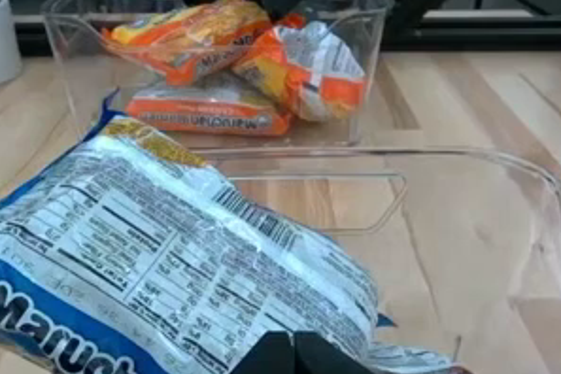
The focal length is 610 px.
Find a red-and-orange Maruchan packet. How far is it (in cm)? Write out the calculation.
Position in the image: (191, 40)
Edge pixels: (128, 59), (268, 27)
Apparent span = sqrt((268 - 128)^2 + (59 - 27)^2) = 144 px
True span ≈ 11.7 cm
Depth = focal length * true span / apparent span = 610 * 11.7 / 144 = 49.6 cm
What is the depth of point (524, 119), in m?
0.541
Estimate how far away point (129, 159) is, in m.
0.188
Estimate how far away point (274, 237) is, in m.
0.199
